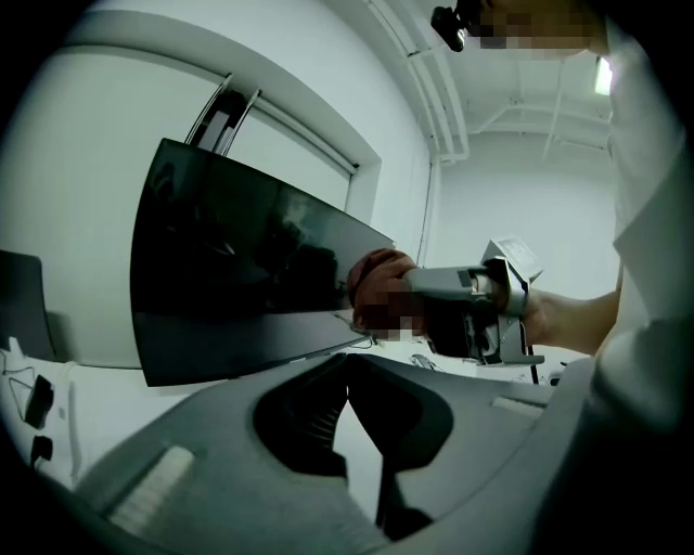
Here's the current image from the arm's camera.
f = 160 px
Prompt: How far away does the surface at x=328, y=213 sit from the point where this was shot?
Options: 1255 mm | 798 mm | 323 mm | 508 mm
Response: 323 mm

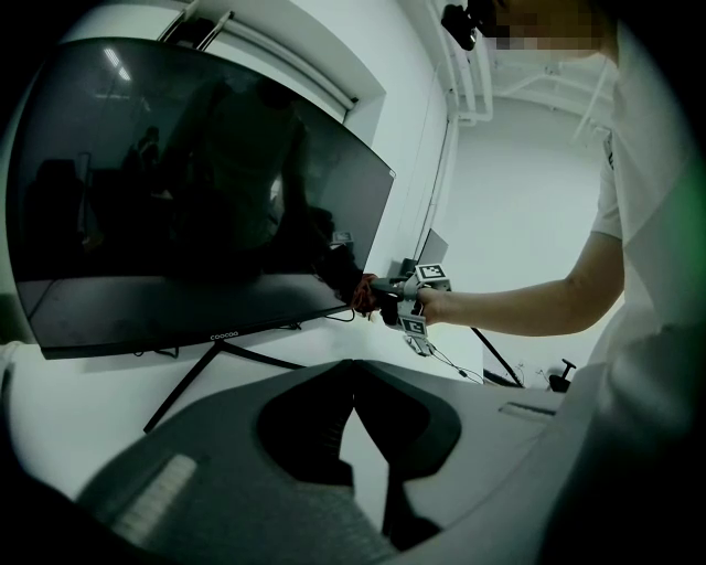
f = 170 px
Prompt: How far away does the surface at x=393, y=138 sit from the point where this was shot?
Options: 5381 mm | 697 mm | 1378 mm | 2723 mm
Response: 697 mm

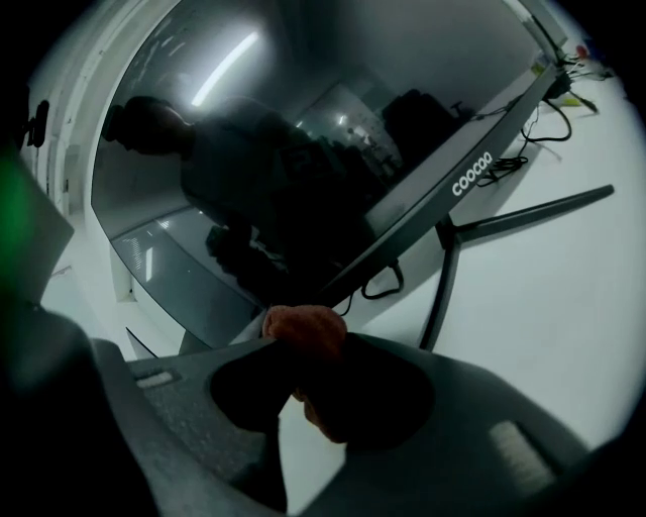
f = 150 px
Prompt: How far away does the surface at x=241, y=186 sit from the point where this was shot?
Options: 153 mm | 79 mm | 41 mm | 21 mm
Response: 79 mm

